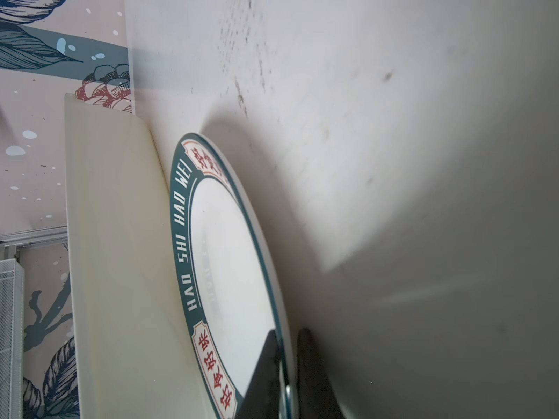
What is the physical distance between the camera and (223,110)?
0.422ft

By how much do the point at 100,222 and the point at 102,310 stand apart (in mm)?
77

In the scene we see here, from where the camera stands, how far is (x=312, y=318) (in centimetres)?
8.7

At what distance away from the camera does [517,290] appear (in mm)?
39

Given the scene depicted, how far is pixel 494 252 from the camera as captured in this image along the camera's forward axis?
1.60 inches

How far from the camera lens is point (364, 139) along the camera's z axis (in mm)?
58

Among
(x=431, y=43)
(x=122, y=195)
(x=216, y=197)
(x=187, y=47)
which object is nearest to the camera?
(x=431, y=43)

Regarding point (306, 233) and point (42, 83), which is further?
point (42, 83)

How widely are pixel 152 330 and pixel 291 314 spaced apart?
158 mm

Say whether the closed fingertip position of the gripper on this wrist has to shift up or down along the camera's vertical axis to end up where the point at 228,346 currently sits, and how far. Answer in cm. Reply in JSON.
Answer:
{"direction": "down", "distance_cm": 4.1}

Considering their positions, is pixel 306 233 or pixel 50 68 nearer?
pixel 306 233

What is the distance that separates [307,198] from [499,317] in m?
0.053

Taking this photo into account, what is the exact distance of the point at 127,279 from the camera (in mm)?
210

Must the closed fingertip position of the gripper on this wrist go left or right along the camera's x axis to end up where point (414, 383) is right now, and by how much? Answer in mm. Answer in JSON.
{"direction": "right", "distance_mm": 30}

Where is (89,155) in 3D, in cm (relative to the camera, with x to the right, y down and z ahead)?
(-20.5, -5.5, 26.3)

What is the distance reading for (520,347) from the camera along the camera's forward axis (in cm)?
4.0

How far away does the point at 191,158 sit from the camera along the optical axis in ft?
0.473

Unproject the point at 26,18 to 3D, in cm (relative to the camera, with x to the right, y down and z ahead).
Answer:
(-41.8, -29.6, 40.2)

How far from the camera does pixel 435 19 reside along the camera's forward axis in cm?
4.3

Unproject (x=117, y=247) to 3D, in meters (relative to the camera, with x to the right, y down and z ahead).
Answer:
(-0.147, 0.032, 0.221)

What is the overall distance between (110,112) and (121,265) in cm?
22.4

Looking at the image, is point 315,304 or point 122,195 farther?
point 122,195

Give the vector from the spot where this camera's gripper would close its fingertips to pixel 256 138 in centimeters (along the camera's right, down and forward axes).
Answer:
(-1.3, -7.8, 0.8)

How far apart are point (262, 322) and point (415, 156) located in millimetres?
99

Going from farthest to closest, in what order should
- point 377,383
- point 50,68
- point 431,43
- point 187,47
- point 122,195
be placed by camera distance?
point 50,68, point 122,195, point 187,47, point 377,383, point 431,43

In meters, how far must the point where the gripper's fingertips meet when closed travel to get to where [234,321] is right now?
0.070
